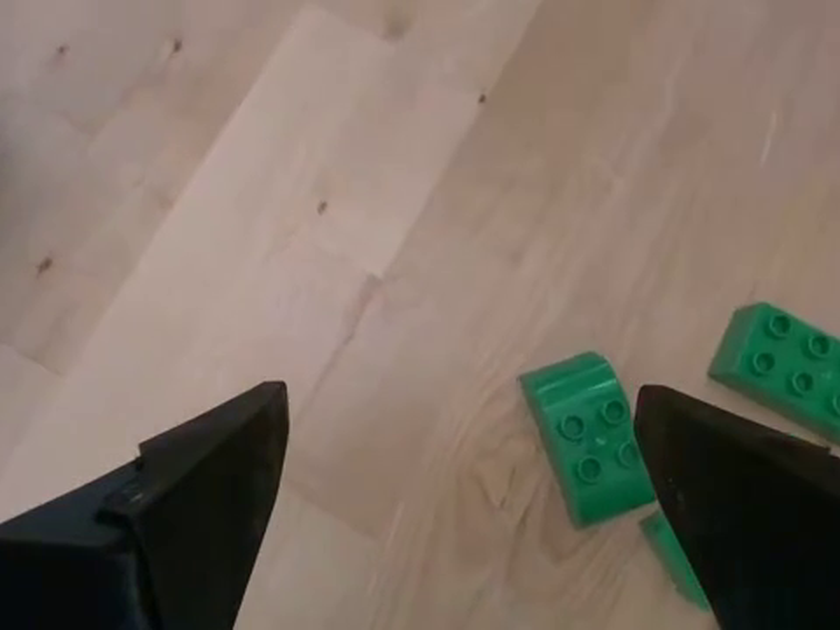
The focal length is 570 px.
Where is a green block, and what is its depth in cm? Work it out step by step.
Pixel: (784, 364)
Opposite edges: (792, 416), (832, 339)
Size in the image = √((832 − 792)² + (416 − 339)²) = 87 px
Physical size ≈ 3.3 cm
Distance from the camera = focal length × physical size / size in the image = 570 × 3.3 / 87 = 21.6 cm
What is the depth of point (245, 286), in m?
0.236
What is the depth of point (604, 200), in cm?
24.5
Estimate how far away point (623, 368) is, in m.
0.232
